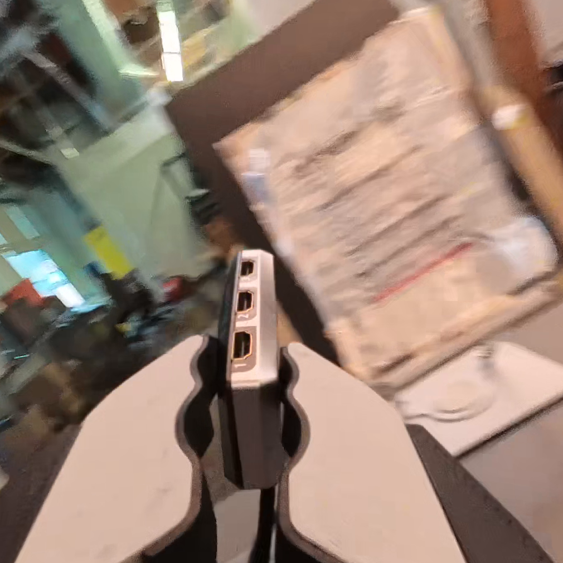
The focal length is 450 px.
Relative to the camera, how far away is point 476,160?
516 mm

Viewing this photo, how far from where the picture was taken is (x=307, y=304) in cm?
50.0

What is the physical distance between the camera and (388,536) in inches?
2.56

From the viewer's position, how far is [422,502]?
0.072 m

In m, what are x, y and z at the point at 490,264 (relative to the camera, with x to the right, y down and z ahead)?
(0.216, -0.009, 0.501)

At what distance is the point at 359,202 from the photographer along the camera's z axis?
510 millimetres

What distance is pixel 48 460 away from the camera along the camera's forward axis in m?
0.077

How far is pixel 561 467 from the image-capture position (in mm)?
438

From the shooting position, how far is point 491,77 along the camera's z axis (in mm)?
4570

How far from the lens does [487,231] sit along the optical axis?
507 mm
